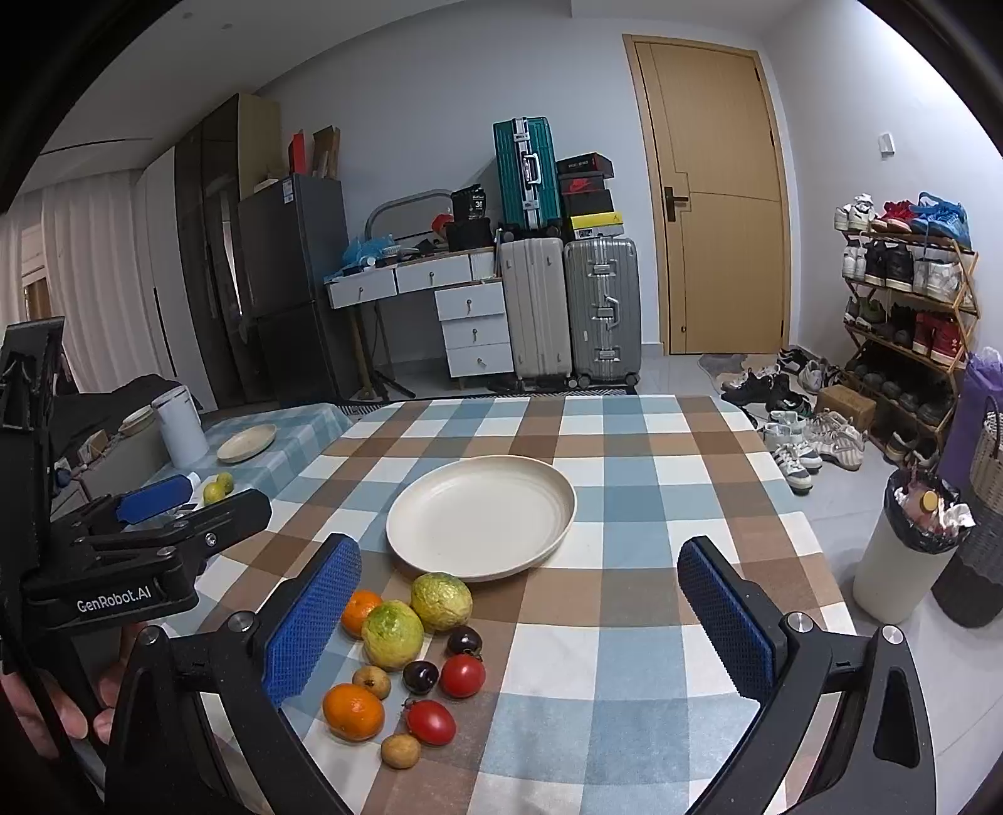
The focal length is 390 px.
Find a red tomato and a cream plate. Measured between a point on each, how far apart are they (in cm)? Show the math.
Red tomato: pixel (461, 678), depth: about 22.0 cm
Cream plate: pixel (489, 516), depth: about 41.2 cm
Gap across the image: about 7.5 cm
Depth gap = 41.2 - 22.0 = 19.2 cm
Distance = sqrt(gap across the image^2 + depth gap^2) = sqrt(7.5^2 + 19.2^2) = 20.6 cm
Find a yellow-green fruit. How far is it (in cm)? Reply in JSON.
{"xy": [440, 598], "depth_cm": 26.6}
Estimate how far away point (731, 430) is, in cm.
51.8
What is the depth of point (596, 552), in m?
0.349
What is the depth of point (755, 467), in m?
0.428
